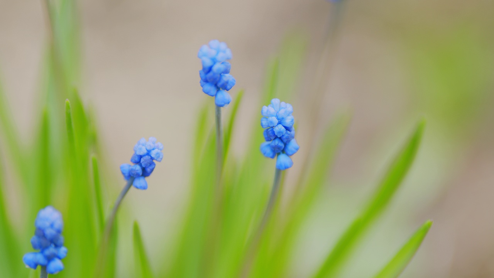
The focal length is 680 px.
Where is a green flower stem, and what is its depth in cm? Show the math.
Location: (262, 224)
Endpoints: (243, 277), (281, 170)
Size in the image = √((281 − 243)² + (277 − 170)²) = 114 px
Physical size ≈ 4.1 cm
Depth = focal length × physical size / size in the image = 680 × 4.1 / 114 = 24.5 cm
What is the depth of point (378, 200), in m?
0.293
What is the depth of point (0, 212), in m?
0.275
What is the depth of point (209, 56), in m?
0.213
